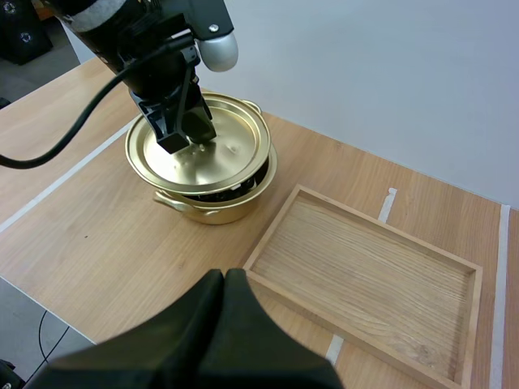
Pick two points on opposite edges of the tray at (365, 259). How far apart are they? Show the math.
Actual span: about 25.8 cm
Edge pixels: (270, 226), (474, 337)
Span in pixels = sqrt((474 - 270)^2 + (337 - 226)^2) = 232 px
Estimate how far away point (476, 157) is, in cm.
45.0
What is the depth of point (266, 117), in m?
0.580
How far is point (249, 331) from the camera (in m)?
0.068
